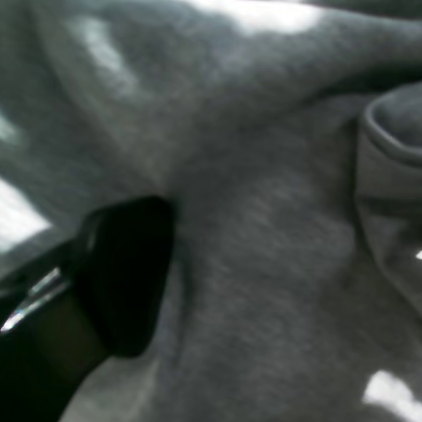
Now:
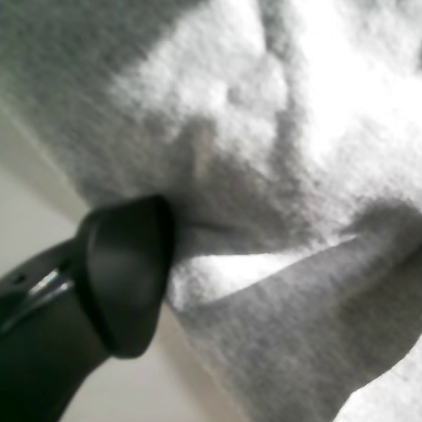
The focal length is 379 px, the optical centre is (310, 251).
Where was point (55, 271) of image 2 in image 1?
on the gripper
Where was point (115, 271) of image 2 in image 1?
on the gripper
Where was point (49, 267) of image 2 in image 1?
on the gripper
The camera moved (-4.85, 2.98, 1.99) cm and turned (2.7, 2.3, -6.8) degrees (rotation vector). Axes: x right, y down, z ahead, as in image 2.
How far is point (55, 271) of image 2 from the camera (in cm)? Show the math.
In image 1: it moves with the camera, so can't triangulate
Depth ~ 6.8 cm
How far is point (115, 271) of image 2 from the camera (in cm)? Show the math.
In image 1: it moves with the camera, so can't triangulate
Depth ~ 7.6 cm
